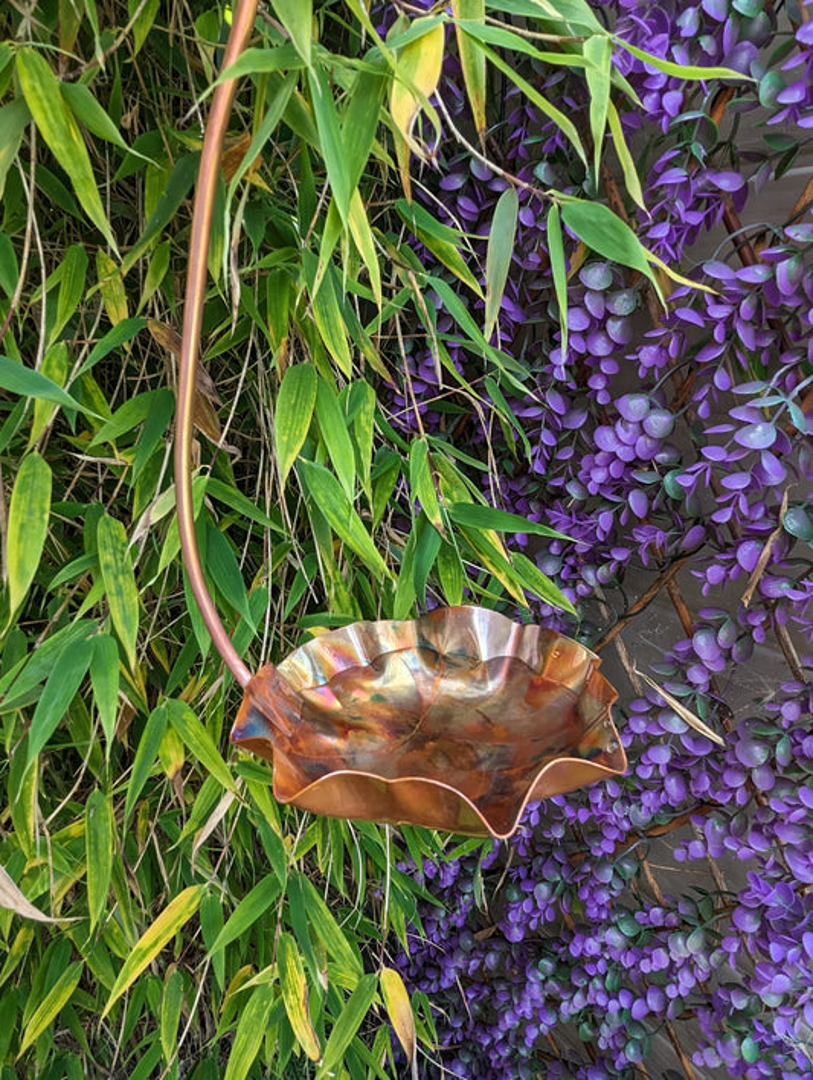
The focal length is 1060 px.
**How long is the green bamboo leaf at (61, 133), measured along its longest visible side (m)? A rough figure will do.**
About 0.10 m

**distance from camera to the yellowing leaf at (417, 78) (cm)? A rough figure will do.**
About 39 cm

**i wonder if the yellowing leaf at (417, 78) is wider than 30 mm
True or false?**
False

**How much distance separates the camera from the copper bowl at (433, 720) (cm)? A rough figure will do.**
About 45 cm

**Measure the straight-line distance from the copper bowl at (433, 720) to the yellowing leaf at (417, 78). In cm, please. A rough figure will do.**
About 25 cm

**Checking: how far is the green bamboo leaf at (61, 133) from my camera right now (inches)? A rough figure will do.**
About 18 in

